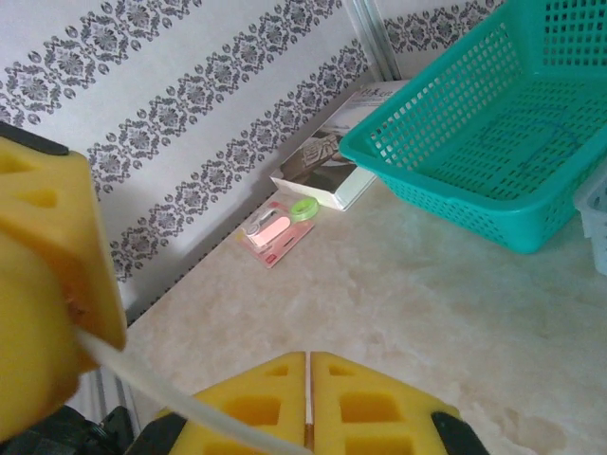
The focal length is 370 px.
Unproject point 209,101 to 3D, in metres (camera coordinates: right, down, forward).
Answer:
(-0.162, -0.222, 0.636)

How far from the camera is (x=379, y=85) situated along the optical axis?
677 mm

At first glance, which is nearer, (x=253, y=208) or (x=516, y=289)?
(x=516, y=289)

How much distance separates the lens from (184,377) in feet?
1.535

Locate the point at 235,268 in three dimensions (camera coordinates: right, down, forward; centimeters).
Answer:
(-10.5, 5.8, 57.9)

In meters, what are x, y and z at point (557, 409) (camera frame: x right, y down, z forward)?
(0.180, 0.127, 0.262)

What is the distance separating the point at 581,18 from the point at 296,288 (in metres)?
0.485

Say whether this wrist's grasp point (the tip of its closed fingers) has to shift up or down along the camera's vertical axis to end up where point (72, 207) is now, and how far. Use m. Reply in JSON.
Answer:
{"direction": "up", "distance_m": 0.039}

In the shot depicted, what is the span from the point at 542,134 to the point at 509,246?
18.3cm

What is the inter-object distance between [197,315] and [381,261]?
0.923 feet

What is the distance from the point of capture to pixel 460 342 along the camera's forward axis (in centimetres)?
32.8

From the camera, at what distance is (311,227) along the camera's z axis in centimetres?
55.1

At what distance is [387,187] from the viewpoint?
20.13 inches

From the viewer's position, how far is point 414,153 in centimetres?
49.9

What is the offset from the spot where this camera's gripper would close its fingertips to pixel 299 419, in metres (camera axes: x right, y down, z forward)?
(-0.001, -0.004, -0.032)

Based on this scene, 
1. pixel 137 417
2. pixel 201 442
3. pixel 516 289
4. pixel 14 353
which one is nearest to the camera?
pixel 14 353

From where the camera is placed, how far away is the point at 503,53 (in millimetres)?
509

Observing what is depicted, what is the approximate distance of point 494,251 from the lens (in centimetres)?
37.3

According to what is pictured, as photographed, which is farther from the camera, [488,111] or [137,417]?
[488,111]

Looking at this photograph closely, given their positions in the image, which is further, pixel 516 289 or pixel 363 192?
pixel 363 192

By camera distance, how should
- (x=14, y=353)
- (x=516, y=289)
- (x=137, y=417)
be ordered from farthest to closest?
(x=137, y=417)
(x=516, y=289)
(x=14, y=353)

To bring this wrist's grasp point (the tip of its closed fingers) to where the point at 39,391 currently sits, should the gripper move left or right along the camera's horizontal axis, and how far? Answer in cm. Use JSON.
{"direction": "left", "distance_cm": 2.8}

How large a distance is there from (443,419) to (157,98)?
2.092ft

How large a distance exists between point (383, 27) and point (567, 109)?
1.351 ft

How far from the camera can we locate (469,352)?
0.319 meters

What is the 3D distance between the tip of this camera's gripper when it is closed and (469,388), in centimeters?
26.2

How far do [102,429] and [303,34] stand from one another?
27.02 inches
